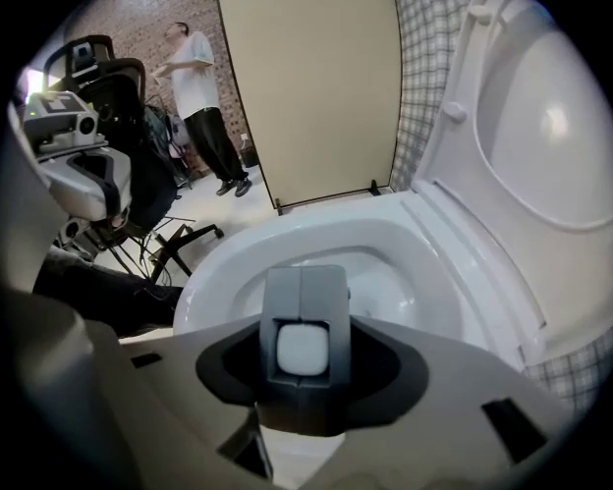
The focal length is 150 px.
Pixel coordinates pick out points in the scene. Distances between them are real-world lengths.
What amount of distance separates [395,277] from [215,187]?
6.978 ft

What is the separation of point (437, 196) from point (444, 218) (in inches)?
1.93

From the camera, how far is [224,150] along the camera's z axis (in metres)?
1.105

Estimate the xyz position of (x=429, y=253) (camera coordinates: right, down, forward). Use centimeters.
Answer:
(19.6, 1.5, 19.4)

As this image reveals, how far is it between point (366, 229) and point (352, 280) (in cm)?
14.9

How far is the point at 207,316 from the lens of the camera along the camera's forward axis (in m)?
0.194

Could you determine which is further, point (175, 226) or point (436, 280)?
point (175, 226)

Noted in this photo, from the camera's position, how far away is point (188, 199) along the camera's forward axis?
165.6cm

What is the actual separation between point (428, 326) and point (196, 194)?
2.398 m

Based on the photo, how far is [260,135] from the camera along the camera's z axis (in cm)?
67.6

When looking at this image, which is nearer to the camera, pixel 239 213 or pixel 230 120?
pixel 239 213

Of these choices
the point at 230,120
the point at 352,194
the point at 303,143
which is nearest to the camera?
the point at 303,143

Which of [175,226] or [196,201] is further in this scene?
[196,201]

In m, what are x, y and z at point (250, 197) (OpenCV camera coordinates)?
(-0.519, -0.439, 1.298)

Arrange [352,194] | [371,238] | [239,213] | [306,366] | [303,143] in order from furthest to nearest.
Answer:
[239,213]
[352,194]
[303,143]
[371,238]
[306,366]

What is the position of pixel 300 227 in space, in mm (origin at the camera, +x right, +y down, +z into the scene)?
(-11, -31, 259)

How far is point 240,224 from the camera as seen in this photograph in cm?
107.1

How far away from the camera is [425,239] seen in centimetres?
20.4

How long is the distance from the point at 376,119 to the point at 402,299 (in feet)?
3.121

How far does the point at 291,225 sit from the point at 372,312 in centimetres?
27.6

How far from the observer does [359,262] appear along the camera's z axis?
0.348m

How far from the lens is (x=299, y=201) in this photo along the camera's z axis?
1.024 m

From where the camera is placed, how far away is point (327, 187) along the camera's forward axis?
3.153 ft
